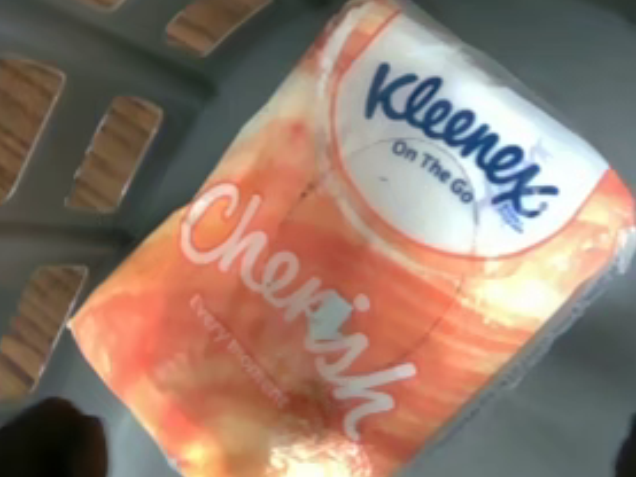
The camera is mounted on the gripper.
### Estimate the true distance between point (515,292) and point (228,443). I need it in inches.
1.9 inches

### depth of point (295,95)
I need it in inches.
4.4 inches

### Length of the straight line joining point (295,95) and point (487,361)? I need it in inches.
1.9 inches

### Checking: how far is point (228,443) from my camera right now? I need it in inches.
4.5 inches

